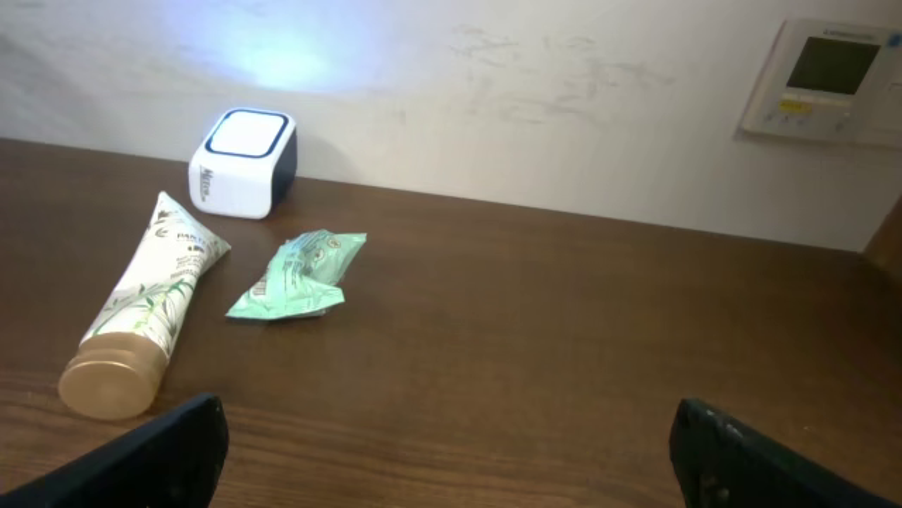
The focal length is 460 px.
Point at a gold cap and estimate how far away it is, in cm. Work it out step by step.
Pixel: (114, 371)
Edge pixels: (96, 418), (127, 333)
Size in the image = √((127 − 96)² + (418 − 333)²) = 90 px
Real size ≈ 5.6 cm
Distance = focal length × real size ÷ size in the image = 460 × 5.6 ÷ 90 = 28.6 cm
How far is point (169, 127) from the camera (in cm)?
60.5
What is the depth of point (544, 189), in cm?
61.3
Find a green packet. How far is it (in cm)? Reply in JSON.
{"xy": [296, 291], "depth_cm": 35.0}
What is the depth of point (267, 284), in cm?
35.3
